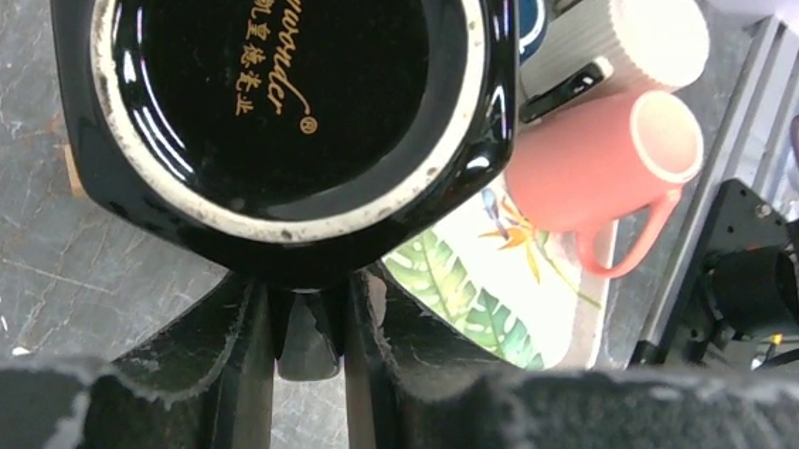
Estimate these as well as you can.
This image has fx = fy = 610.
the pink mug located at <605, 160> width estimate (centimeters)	11.6
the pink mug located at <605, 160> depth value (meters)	0.366
